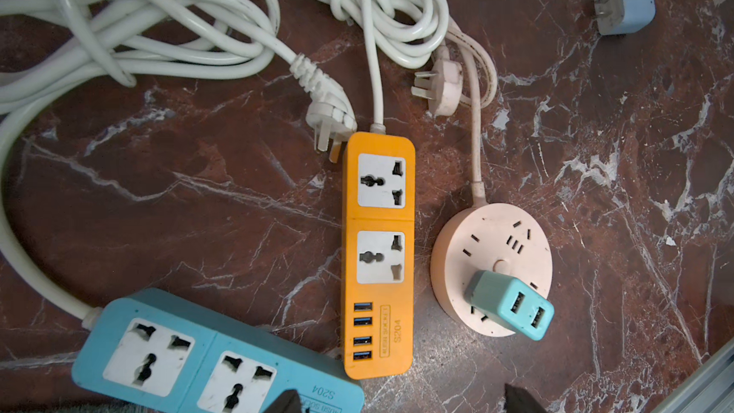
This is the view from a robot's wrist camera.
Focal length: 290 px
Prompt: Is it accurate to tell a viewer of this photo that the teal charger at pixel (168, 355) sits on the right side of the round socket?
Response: No.

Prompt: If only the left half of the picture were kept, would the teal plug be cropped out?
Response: Yes.

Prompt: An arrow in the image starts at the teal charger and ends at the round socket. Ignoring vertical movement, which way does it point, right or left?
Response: Right.

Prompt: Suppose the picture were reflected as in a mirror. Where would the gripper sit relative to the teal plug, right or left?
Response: Right.

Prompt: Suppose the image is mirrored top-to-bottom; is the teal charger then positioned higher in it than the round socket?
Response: Yes.

